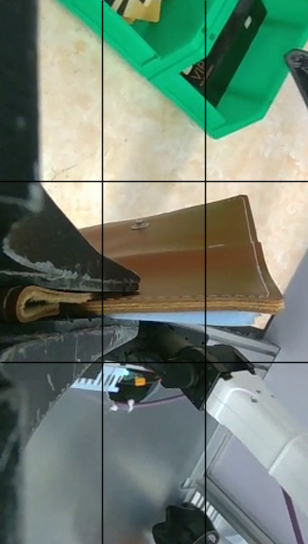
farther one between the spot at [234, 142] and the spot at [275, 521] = spot at [275, 521]
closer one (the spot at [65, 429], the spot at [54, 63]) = spot at [54, 63]
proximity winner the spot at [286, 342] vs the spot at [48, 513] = spot at [48, 513]
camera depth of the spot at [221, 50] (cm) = 55.5
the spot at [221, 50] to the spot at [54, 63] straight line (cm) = 18.0
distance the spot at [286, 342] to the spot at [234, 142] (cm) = 40.8
